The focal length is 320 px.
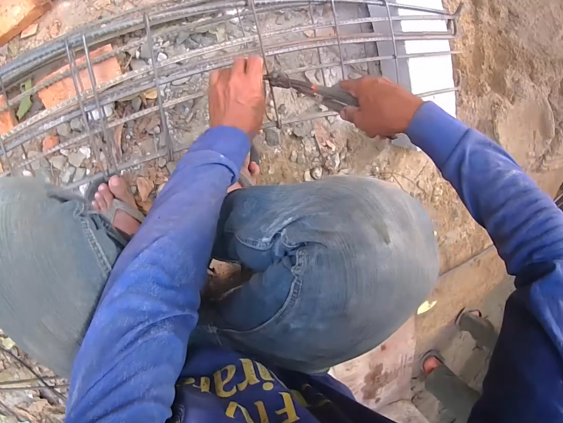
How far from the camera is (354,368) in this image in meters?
0.913

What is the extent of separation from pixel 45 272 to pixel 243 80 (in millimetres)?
346

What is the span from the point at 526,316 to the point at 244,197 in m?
0.386

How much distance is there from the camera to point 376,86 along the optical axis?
13.87 inches

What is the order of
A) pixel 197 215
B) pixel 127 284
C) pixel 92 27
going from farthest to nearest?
pixel 92 27, pixel 197 215, pixel 127 284

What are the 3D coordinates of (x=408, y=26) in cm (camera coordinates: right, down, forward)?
(30.1, -41.6, 58.6)

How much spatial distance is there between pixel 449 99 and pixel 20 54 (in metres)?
0.988

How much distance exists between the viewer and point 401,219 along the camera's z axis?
0.219m

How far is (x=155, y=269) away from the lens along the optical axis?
263 mm

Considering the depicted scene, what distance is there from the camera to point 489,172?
26.9 cm

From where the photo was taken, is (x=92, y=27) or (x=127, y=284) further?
(x=92, y=27)

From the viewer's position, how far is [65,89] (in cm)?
42.9

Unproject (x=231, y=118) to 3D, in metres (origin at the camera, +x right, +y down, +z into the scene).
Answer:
(-0.068, -0.132, 0.429)

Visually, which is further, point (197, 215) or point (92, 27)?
point (92, 27)

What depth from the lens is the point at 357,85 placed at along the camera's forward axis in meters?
0.379

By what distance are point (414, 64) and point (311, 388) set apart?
0.688 meters

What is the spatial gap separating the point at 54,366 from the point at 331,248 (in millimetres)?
266

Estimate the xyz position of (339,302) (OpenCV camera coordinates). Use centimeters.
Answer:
(4.3, 6.5, 21.8)

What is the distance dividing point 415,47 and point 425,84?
0.096 meters

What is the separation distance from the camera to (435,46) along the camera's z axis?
2.111 feet

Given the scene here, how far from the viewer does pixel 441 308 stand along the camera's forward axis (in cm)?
102.4

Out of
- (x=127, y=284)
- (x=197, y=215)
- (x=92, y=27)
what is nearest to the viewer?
(x=127, y=284)
